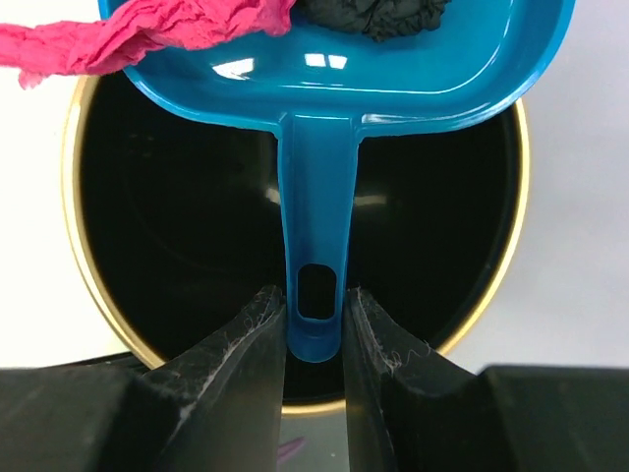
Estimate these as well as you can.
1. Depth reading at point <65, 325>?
412 mm.
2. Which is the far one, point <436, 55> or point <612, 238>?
Point <612, 238>.
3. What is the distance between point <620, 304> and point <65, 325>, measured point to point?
472 mm.
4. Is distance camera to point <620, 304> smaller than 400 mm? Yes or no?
Yes.
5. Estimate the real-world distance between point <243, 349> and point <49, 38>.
88 mm.
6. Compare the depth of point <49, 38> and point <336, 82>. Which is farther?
Point <336, 82>.
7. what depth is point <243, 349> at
85 mm.
